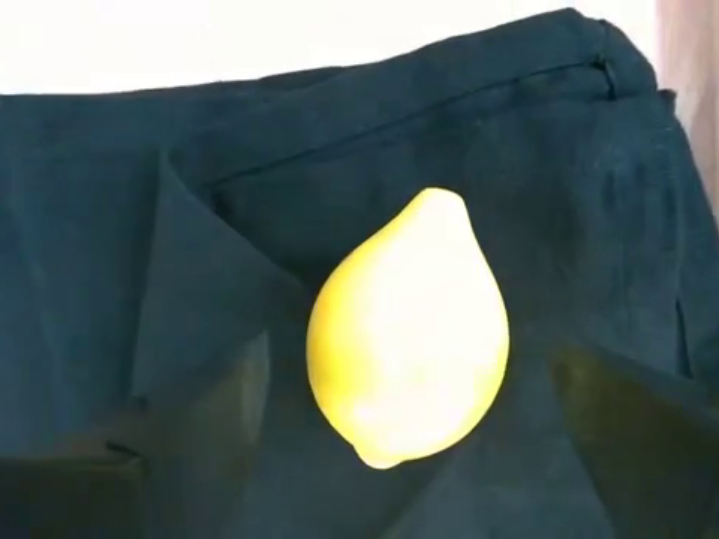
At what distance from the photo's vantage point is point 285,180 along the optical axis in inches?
4.37

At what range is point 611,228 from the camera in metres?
0.107

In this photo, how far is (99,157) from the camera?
0.369 ft

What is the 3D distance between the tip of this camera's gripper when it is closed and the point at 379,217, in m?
0.032

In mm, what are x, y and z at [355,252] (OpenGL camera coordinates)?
(-1, 4, -101)

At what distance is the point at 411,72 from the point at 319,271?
0.161ft

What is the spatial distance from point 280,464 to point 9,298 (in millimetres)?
77

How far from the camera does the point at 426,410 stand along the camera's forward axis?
0.307 feet

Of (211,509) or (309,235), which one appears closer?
(211,509)

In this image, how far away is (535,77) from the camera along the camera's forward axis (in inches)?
4.11

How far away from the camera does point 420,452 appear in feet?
0.322

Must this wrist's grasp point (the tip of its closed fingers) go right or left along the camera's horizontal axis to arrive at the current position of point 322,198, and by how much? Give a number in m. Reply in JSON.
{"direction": "left", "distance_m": 0.023}

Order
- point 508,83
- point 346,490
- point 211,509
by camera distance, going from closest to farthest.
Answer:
point 211,509 < point 508,83 < point 346,490

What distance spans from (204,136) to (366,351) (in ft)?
0.202

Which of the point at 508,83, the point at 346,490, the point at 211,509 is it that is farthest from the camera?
the point at 346,490

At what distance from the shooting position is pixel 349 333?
9.3 centimetres

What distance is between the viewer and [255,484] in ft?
0.415

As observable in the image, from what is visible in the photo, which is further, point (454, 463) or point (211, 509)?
point (454, 463)

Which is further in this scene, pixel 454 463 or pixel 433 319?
pixel 454 463

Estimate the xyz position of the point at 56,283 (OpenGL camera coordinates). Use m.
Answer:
(-0.072, -0.003, -0.118)

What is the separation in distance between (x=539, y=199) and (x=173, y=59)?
0.095 metres

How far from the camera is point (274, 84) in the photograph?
0.379 ft

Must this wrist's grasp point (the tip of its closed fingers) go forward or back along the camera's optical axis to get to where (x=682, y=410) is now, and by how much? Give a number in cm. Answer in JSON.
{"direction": "back", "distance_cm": 4.1}

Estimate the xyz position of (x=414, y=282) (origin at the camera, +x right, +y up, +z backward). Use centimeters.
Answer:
(1.1, -0.2, -9.3)

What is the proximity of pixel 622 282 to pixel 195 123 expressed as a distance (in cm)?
10.6

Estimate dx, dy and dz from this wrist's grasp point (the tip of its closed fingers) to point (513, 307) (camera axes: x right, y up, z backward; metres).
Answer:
(0.022, 0.009, -0.005)

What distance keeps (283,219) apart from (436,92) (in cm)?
4.4
